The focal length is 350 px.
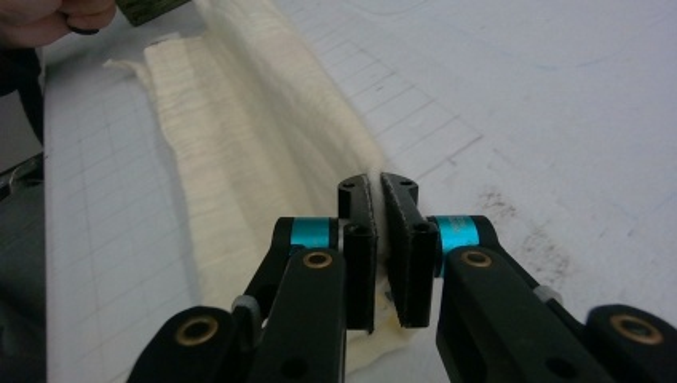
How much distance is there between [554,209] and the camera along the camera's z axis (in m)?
0.151

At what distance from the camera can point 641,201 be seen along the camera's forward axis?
14.5cm

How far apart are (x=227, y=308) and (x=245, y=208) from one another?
56 millimetres

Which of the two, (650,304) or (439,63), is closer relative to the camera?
(650,304)

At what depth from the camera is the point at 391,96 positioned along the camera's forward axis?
0.216 meters

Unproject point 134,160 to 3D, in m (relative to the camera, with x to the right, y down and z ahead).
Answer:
(-0.139, -0.021, 0.237)

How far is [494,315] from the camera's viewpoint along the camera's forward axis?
5.5cm

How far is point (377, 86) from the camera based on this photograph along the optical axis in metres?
0.224

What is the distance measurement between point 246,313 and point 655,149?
191 millimetres

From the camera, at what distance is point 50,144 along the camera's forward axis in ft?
0.895

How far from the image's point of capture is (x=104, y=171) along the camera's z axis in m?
0.238

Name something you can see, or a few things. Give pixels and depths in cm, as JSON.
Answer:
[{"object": "cloth", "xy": [232, 136], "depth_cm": 22.7}]

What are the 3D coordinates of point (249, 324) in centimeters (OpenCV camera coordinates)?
(-1.6, 2.4, 6.3)

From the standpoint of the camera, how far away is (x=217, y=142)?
0.744ft

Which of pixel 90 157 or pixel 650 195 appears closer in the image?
pixel 650 195

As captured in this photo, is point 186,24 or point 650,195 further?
point 186,24

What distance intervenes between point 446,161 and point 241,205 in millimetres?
112

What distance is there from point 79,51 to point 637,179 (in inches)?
18.96
